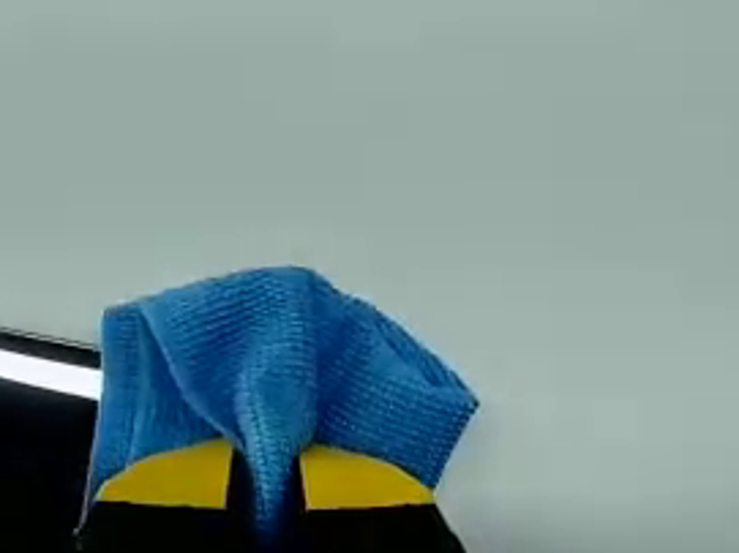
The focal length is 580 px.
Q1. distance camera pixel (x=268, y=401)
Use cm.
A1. 9.9 centimetres

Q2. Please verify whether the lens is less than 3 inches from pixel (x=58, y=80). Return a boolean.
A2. false

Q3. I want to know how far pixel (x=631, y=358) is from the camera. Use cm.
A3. 14.8 centimetres

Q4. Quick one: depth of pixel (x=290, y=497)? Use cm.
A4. 9.6 centimetres

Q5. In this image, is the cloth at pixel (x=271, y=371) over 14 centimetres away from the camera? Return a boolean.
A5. false

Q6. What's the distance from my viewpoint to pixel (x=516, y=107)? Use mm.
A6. 178 millimetres

